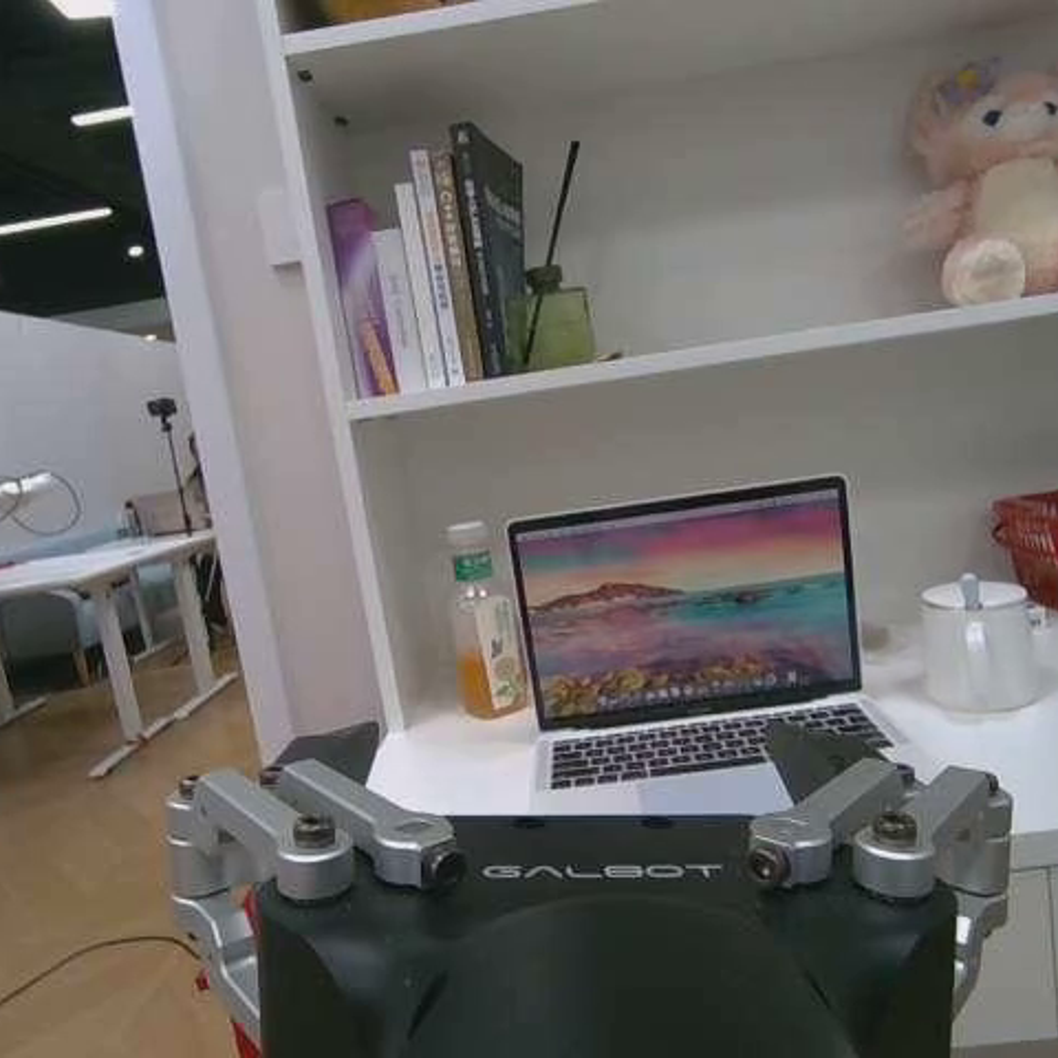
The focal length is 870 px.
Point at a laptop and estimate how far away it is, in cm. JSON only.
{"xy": [691, 622], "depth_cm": 78.3}
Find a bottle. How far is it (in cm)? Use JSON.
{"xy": [486, 622], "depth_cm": 89.1}
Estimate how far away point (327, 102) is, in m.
0.937
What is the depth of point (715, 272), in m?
1.056
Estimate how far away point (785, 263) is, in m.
1.051
